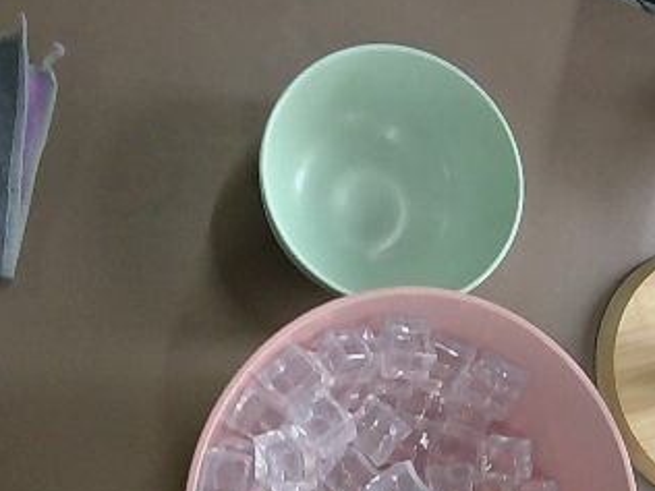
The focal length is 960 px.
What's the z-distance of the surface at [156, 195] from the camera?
50 centimetres.
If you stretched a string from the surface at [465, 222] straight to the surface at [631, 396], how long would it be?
14 centimetres.
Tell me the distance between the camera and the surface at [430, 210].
51 centimetres.
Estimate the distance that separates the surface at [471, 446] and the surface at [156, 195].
20 centimetres.
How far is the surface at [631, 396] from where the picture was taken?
52 centimetres.
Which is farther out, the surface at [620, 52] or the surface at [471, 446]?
The surface at [620, 52].
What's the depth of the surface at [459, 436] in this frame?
45 centimetres.
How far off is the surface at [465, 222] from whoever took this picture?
49 centimetres.
